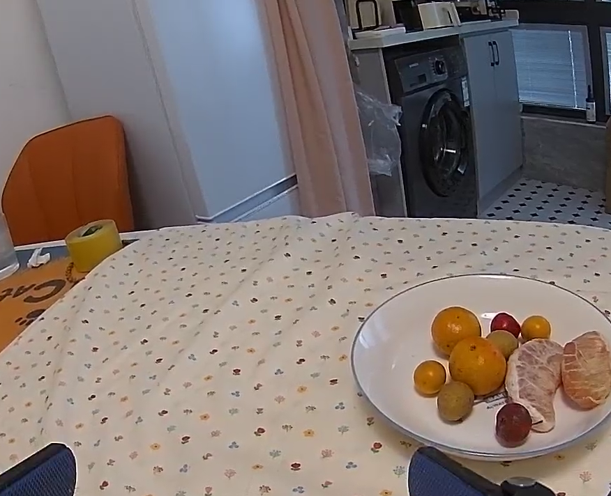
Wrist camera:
The white plate @ <377, 352> and the spot at <148, 72> are 38.7 in apart.
Looking through the camera, the floral tablecloth @ <190, 352> is about 18.2 in away.
From the lens, the white plate @ <377, 352> is about 15.3 in away.
Along the depth axis, the spot at <536, 142> lies beyond the spot at <146, 97> by 58.3 in.
